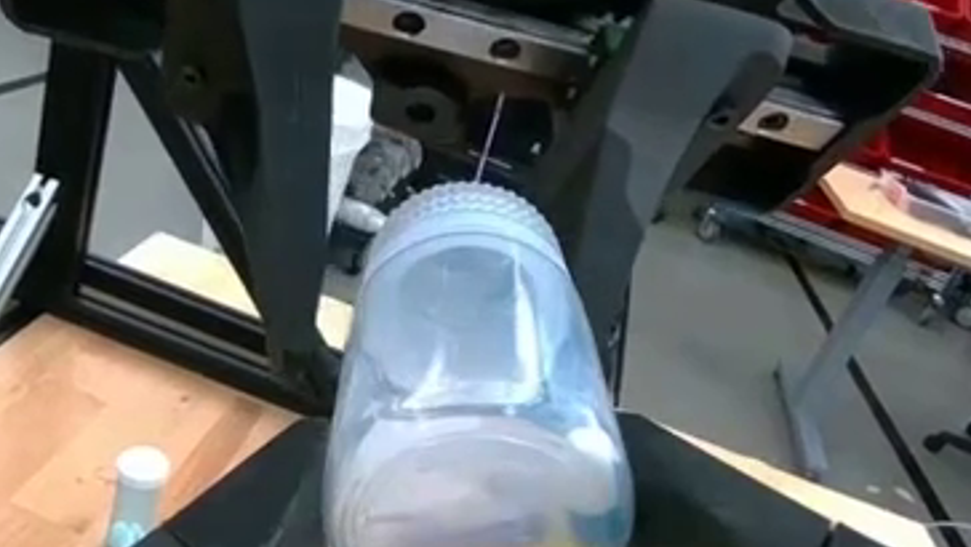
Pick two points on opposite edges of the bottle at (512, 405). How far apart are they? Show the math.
Physical size ≈ 3.0 cm
Endpoints: (337, 405), (609, 405)
Size in the image = 609 - 337 = 272 px
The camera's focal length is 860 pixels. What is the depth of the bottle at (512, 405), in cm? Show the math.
Depth = focal length * physical size / size in the image = 860 * 3.0 / 272 = 9.5 cm
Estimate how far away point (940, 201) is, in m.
2.416
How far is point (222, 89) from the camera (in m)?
0.149
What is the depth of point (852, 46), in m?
0.175
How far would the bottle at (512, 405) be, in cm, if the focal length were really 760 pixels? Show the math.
Depth = focal length * physical size / size in the image = 760 * 3.0 / 272 = 8.4 cm
